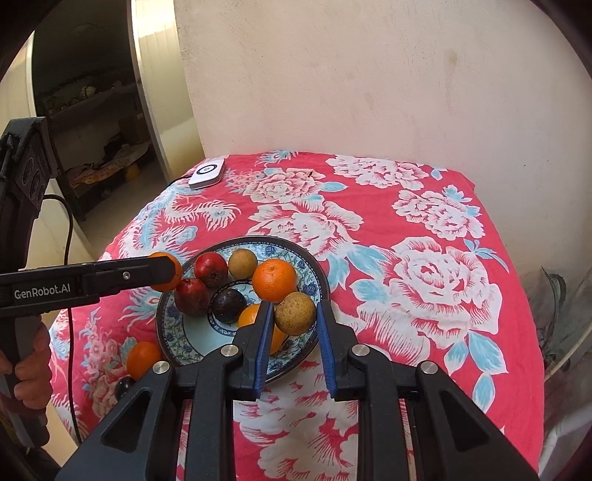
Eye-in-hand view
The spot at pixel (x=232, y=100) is 13.1 centimeters above the table.
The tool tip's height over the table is 4.1 centimeters.
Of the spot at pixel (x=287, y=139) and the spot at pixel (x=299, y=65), the spot at pixel (x=287, y=139) is lower.
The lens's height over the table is 15.6 centimeters.
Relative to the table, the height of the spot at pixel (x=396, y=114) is 9.2 centimeters.
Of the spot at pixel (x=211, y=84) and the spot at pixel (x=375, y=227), the spot at pixel (x=211, y=84) is higher.
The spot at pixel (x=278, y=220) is 0.0 centimeters above the table.
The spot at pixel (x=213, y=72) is 20.3 centimeters above the table.
